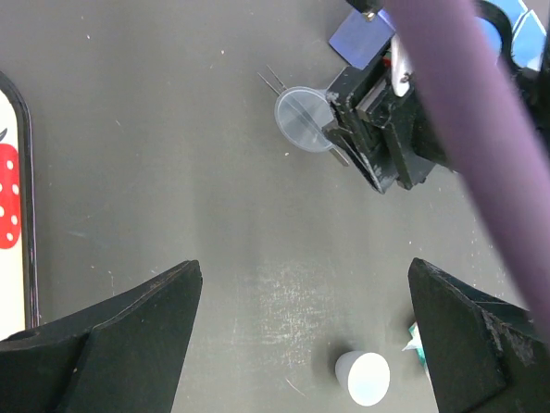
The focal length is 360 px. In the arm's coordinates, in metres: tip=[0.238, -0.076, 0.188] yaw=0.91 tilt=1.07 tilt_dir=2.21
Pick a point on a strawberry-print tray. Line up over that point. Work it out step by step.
Strawberry-print tray: pixel (19, 307)
Going straight down, the gripper lands at: (216, 271)
Error right in the image ≈ -0.134 m
Error up in the image ≈ -0.025 m
Image right, in the arm's axes = (cos(yaw), sin(yaw)) = (cos(0.91), sin(0.91)) = (0.614, 0.790)
Image up, in the arm's axes = (-sin(yaw), cos(yaw)) = (-0.790, 0.614)
Move = error right × image right + error up × image up = -0.134 × (0.614, 0.790) + (-0.025) × (-0.790, 0.614) = (-0.063, -0.121) m
Goal = tip + move = (0.238, -0.076) + (-0.063, -0.121) = (0.175, -0.197) m
Distance to move = √((-0.063)² + (-0.121)²) = 0.136 m
Lined up to begin with (within 0.02 m)? 0.136 ≥ 0.02, so no
